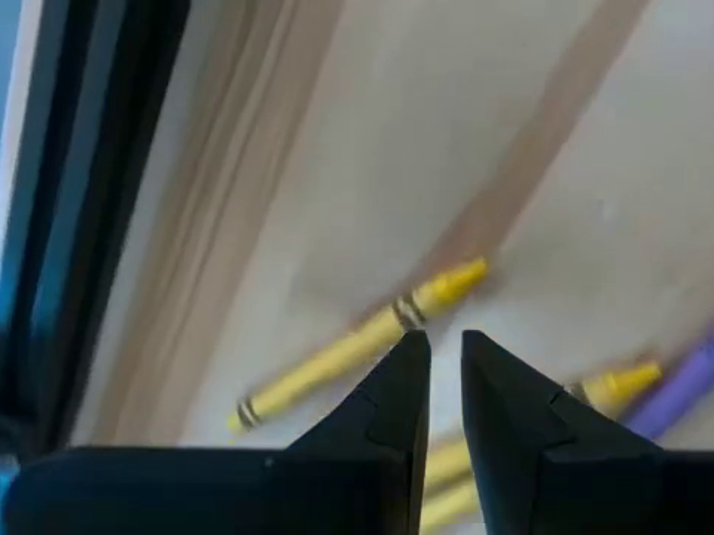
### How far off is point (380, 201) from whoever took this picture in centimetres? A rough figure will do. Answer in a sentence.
I'd estimate 12 centimetres.

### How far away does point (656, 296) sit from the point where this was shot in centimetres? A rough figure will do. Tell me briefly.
Approximately 11 centimetres.

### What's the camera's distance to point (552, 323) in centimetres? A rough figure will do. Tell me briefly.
Close to 12 centimetres.

